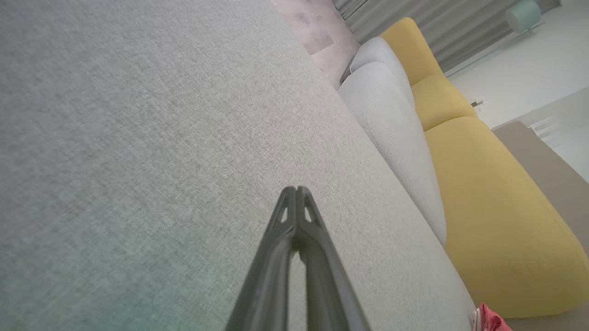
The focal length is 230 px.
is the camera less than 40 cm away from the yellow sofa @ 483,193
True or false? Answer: false
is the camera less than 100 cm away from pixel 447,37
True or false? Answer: false
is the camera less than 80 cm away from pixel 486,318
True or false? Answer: true
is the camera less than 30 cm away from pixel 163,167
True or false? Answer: true
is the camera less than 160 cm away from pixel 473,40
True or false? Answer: false
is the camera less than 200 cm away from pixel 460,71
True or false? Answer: false
